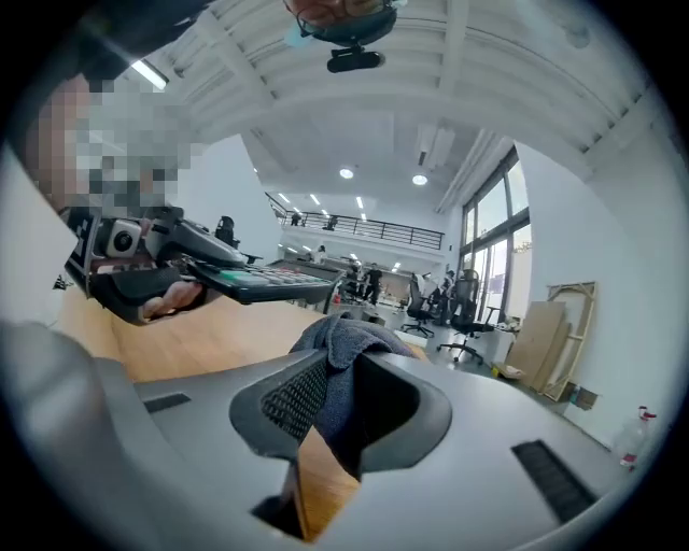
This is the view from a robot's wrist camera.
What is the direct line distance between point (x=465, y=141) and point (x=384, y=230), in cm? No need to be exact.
429
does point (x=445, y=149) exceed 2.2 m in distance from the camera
Yes
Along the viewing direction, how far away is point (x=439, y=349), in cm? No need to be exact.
216
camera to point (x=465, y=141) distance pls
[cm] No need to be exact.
324
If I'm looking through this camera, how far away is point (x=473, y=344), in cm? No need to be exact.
192
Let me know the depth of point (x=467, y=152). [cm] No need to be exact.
354
